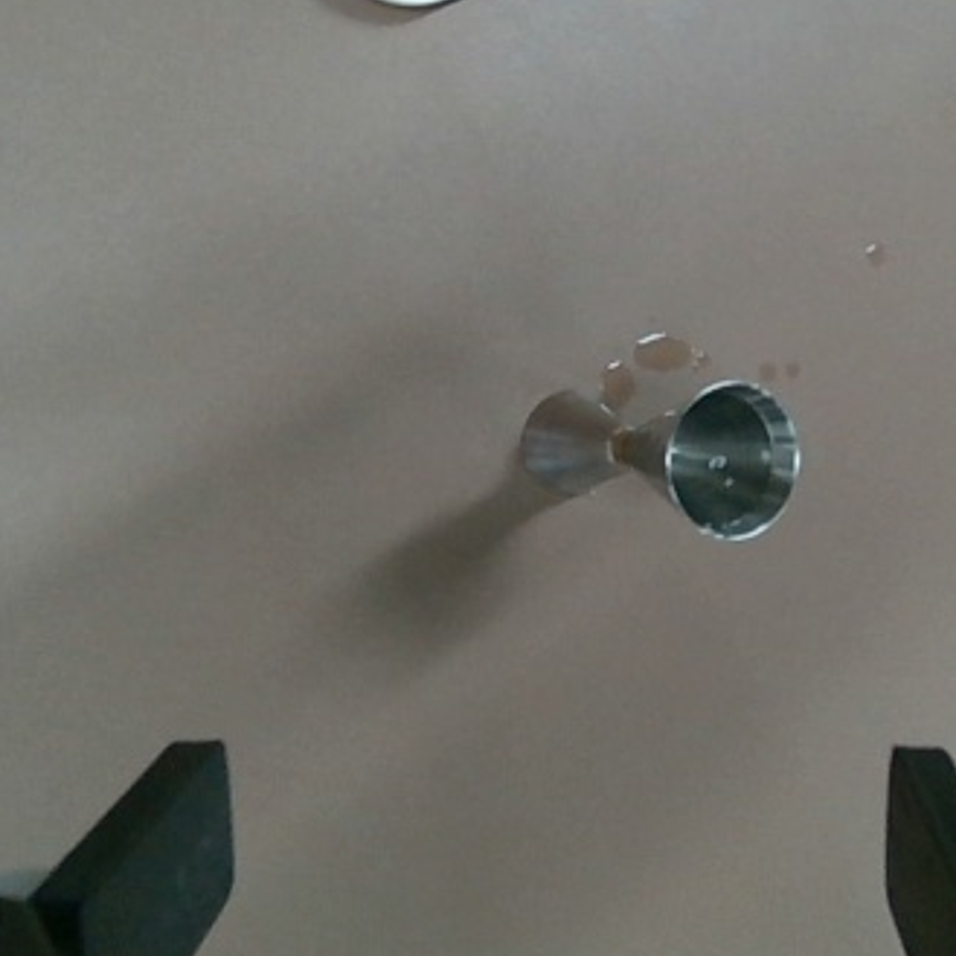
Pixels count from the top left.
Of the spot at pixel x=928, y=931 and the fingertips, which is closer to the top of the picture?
The fingertips are nearer the top of the picture than the spot at pixel x=928, y=931.
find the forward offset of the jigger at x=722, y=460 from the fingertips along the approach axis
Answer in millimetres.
Measured along the approach axis, the fingertips are short of the jigger at x=722, y=460 by 195 mm.
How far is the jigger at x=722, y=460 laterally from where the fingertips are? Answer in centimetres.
The arm's lateral step to align the jaws with the jigger at x=722, y=460 is 4.0 cm to the right.
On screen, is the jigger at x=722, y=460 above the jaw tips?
Yes.
